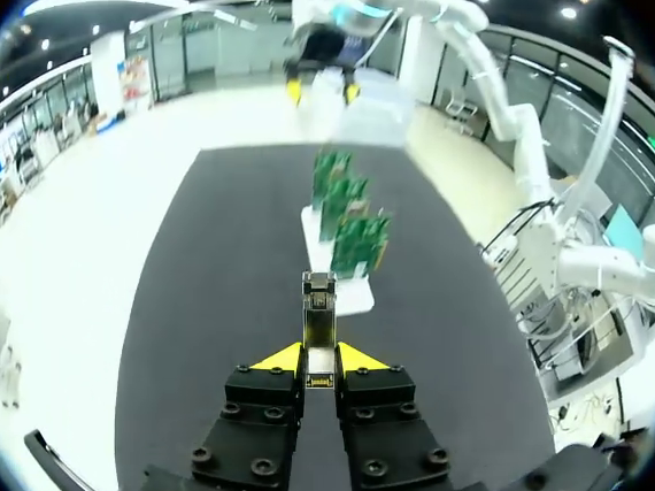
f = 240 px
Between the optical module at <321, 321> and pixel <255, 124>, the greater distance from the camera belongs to pixel <255, 124>.
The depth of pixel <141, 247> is 135.7 centimetres.
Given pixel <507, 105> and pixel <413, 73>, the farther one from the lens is pixel <413, 73>.
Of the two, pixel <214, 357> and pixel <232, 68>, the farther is pixel <232, 68>.
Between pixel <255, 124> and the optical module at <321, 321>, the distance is 334.2 centimetres.
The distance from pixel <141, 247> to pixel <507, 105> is 213.4 centimetres.
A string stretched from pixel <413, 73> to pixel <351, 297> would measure 578.8 centimetres.
